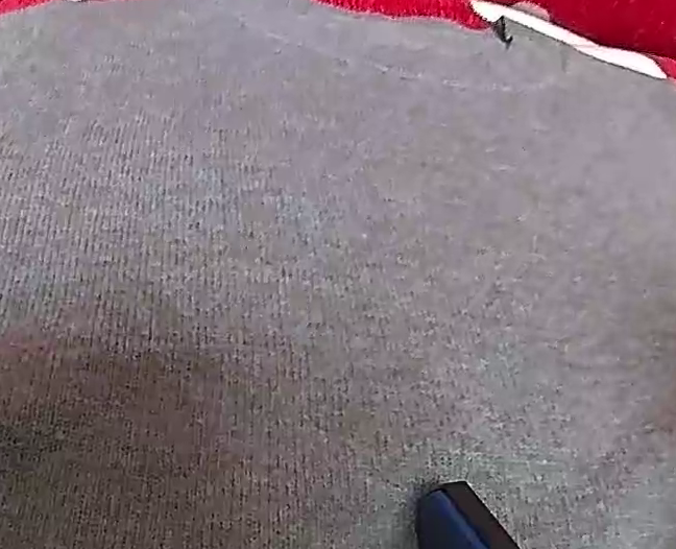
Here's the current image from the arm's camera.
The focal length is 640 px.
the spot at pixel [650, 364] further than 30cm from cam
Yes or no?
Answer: No
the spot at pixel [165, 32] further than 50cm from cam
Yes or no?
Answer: No
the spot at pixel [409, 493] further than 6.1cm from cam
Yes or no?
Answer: Yes
